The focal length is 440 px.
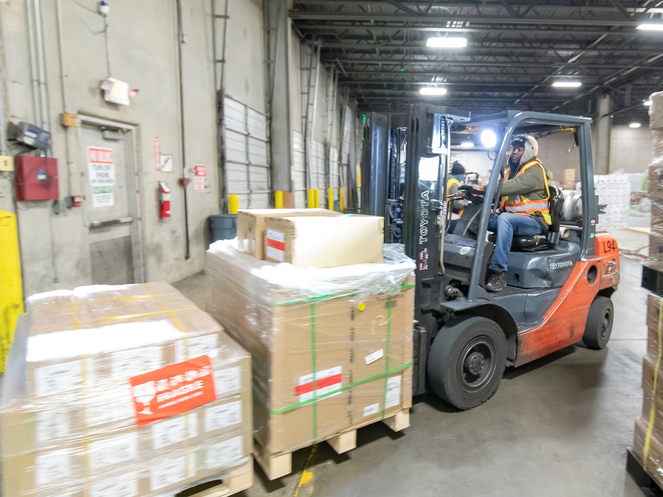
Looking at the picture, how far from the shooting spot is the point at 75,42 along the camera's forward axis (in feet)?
16.4

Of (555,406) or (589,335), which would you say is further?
(589,335)

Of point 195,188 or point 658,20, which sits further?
point 658,20

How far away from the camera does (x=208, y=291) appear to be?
3698 millimetres

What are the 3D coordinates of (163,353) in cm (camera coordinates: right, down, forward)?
(-77, 48, 210)

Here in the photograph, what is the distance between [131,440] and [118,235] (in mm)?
4512

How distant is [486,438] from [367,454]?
34.1 inches

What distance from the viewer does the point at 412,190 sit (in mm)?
3389

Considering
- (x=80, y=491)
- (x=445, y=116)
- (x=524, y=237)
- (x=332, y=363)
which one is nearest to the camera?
(x=80, y=491)

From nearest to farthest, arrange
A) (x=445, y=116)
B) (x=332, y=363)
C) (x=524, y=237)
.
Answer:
(x=332, y=363) → (x=445, y=116) → (x=524, y=237)

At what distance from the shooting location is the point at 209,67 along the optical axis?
849 cm

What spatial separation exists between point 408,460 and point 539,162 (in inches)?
110

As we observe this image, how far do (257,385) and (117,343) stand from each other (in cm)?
83

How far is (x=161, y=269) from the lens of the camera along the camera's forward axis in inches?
276

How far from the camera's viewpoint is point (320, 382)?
258 centimetres

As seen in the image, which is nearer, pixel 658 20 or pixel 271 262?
pixel 271 262

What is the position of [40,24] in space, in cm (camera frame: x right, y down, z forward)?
(-280, -217, 449)

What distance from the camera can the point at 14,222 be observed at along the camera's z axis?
4.07 metres

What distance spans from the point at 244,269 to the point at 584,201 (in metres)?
3.56

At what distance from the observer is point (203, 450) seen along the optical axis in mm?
2198

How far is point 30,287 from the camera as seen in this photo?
4.54 meters

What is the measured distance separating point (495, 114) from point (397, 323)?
2.02 metres

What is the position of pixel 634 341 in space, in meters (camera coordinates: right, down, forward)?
(3.71, 1.15, 5.13)
